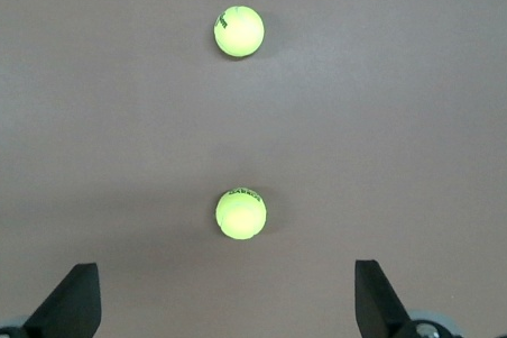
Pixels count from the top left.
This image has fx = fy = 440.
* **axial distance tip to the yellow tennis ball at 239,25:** 16.4 inches
